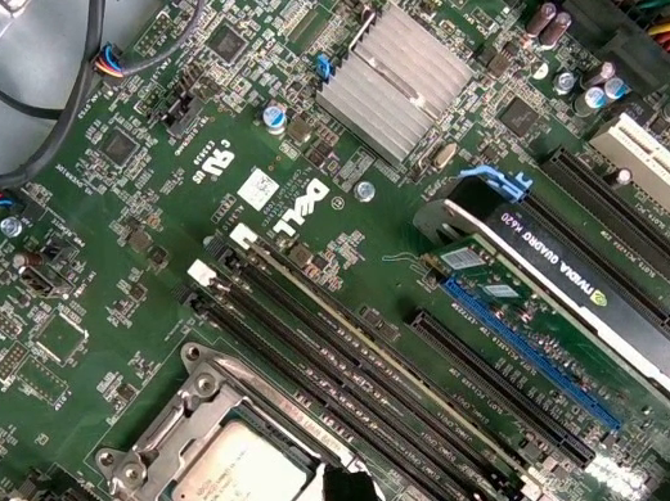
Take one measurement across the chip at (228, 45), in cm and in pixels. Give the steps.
Real size: about 1.4 cm
Edge pixels: (213, 31), (239, 55)
Apparent size = sqrt((239 - 213)^2 + (55 - 31)^2) = 35 px
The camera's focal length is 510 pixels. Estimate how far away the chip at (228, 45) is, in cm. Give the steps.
Depth = focal length * real size / apparent size = 510 * 1.4 / 35 = 20.4 cm
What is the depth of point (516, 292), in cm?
14.7
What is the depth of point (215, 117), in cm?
20.4
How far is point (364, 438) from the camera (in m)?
0.21
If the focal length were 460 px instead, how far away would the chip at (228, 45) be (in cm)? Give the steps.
Depth = focal length * real size / apparent size = 460 * 1.4 / 35 = 18.4 cm
